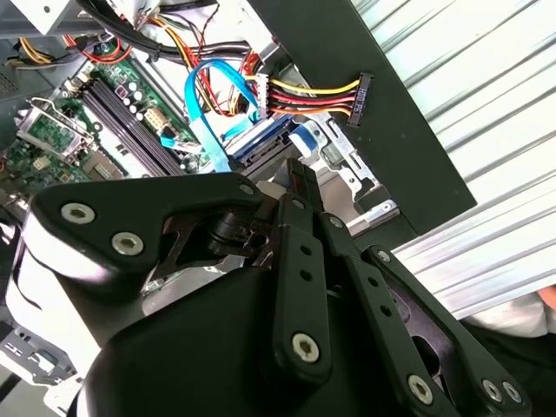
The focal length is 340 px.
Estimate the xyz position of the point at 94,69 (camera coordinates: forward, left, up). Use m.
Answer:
(0.350, 0.187, 0.141)

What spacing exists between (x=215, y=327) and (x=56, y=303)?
0.113 feet

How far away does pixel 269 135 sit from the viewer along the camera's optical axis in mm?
215

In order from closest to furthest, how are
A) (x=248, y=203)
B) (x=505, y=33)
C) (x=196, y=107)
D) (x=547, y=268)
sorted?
1. (x=248, y=203)
2. (x=196, y=107)
3. (x=505, y=33)
4. (x=547, y=268)

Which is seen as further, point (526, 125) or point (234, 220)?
point (526, 125)

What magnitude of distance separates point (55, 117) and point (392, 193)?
0.36m

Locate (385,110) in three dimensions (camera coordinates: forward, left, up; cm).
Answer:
(17.4, -5.5, 4.9)

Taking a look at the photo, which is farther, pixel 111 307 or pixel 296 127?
pixel 296 127

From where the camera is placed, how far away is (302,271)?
0.09m

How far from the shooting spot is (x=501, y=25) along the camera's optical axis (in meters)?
0.29

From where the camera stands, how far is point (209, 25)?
0.33m

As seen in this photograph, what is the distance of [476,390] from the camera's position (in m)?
0.08

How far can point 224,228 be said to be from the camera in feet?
0.38

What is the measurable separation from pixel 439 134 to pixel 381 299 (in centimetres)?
30.8

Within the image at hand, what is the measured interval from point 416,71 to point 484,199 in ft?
0.52

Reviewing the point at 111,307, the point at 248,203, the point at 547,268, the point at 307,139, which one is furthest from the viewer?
the point at 547,268

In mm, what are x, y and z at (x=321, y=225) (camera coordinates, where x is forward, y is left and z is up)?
(124, -16, -7)

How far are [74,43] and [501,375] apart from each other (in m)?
0.37

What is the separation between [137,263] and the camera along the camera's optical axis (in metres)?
0.07

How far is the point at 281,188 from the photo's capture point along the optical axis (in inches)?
5.58

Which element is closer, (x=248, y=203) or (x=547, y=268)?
(x=248, y=203)

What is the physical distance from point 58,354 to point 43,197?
40.1 cm

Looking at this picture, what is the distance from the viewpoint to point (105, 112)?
1.193 ft
